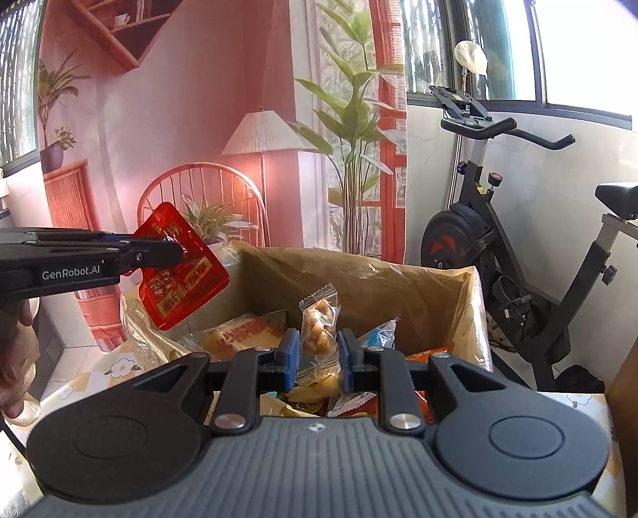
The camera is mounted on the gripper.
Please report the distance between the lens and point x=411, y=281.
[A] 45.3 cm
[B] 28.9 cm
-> B
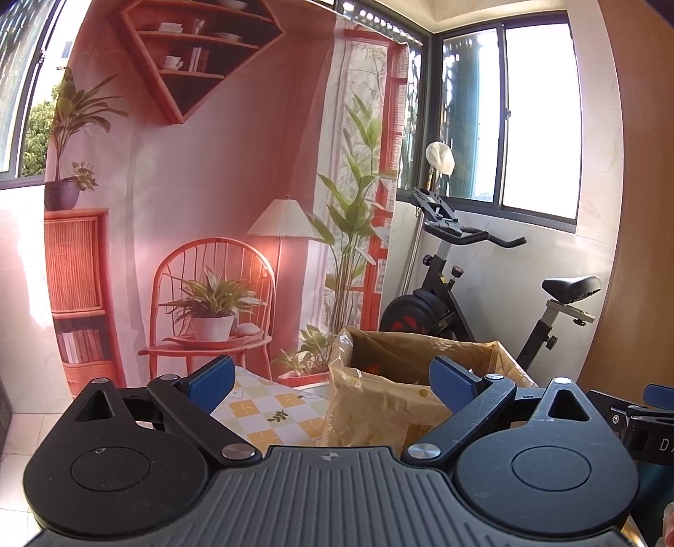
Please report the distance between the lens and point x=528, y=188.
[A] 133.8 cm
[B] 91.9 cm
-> A
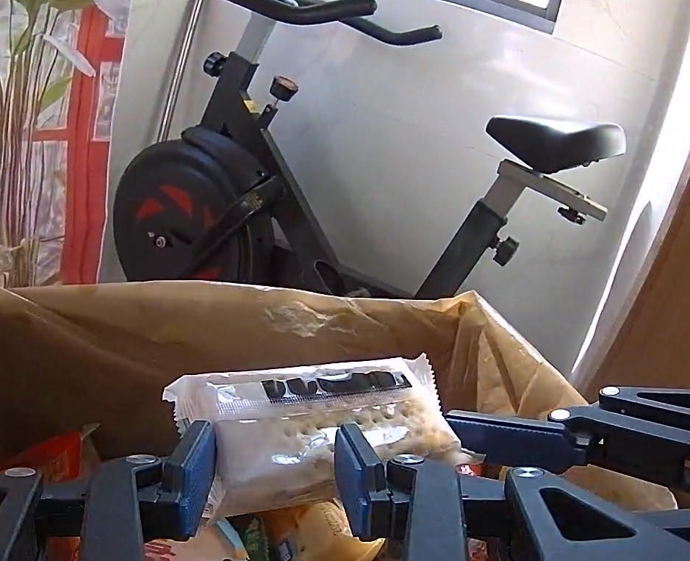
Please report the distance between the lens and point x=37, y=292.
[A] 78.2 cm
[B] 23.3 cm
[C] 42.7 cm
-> B
